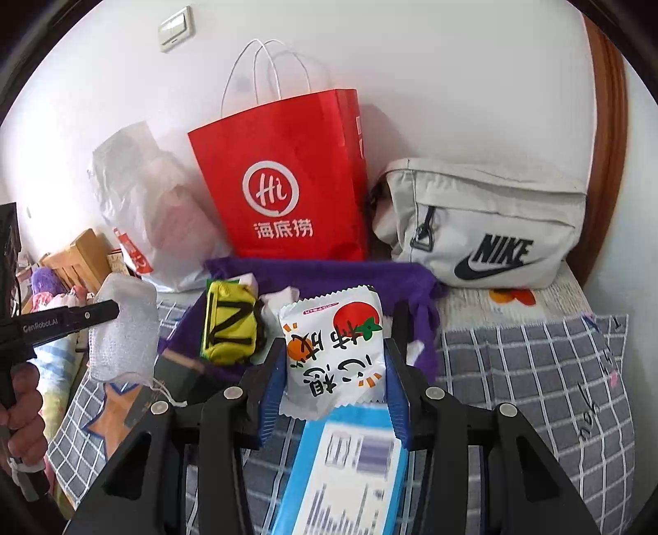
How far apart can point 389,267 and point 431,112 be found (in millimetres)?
260

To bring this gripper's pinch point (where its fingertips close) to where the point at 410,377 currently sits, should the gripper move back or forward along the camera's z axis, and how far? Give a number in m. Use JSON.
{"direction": "back", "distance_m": 0.041}

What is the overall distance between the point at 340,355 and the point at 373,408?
0.360 feet

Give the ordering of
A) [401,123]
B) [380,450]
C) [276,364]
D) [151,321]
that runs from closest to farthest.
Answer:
[276,364] < [380,450] < [151,321] < [401,123]

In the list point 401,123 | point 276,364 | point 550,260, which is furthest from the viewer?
point 401,123

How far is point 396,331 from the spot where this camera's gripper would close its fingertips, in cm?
18.3

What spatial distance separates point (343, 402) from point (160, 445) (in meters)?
0.078

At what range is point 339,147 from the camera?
0.273 meters

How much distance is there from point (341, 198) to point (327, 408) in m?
0.270

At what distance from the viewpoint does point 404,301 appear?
0.334 metres

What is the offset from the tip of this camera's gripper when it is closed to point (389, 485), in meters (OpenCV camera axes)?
(0.040, 0.114, 0.009)

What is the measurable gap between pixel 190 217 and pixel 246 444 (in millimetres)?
412

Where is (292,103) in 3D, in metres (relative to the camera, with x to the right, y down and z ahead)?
(-0.049, -0.208, 0.243)

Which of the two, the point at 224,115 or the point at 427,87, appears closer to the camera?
the point at 427,87

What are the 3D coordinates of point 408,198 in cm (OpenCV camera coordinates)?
(10.0, -10.8, 31.7)

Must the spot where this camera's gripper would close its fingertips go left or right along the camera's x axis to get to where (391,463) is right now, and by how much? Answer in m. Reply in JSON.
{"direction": "right", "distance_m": 0.042}

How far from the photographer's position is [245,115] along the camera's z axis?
25.8 cm

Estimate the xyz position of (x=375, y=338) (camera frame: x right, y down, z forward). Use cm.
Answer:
(1.9, 2.7, 11.4)

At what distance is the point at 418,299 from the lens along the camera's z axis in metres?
0.302

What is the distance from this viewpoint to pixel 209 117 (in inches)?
14.28

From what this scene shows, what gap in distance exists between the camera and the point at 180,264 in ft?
1.244

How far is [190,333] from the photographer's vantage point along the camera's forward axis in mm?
322

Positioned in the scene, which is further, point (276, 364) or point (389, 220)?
point (389, 220)

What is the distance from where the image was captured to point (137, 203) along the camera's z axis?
11.36 inches

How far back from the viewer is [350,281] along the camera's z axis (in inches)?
14.75

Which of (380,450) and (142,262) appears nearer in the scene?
(380,450)
